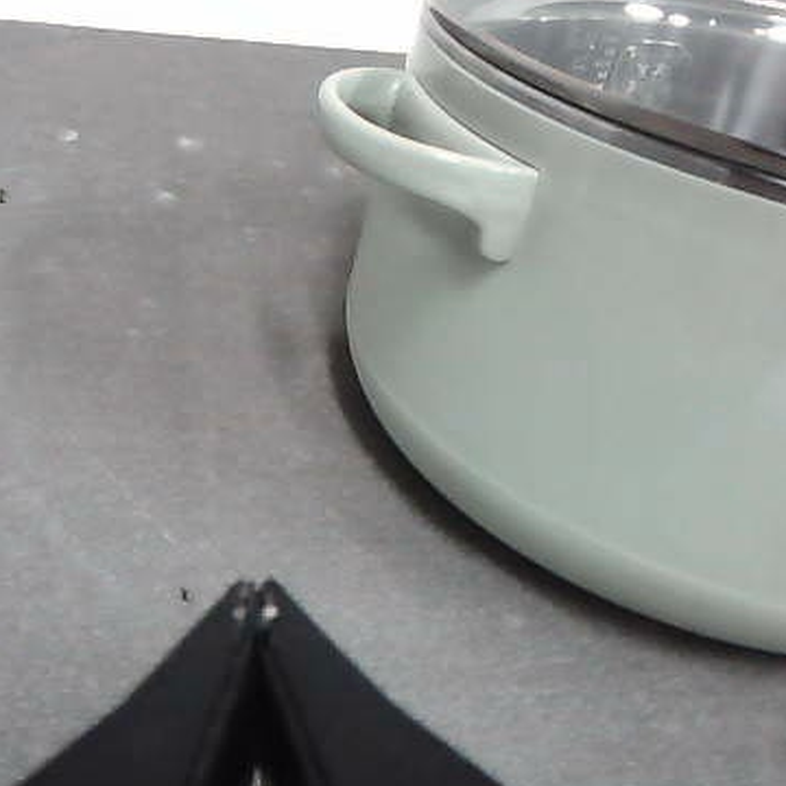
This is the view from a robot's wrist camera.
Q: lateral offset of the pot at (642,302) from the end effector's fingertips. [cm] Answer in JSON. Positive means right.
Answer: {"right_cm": 8.9}
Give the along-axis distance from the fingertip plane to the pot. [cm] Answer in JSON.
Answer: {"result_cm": 10.8}
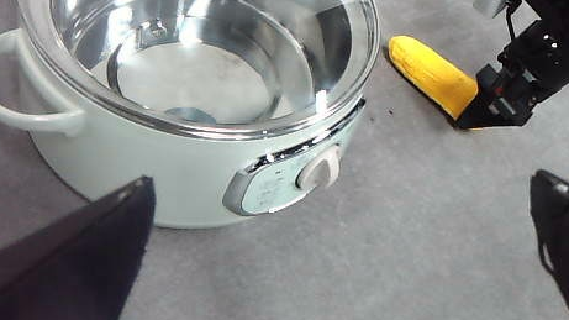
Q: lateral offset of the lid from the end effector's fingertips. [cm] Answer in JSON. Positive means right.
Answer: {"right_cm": -13.1}
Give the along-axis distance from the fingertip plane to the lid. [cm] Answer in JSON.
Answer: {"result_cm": 35.0}
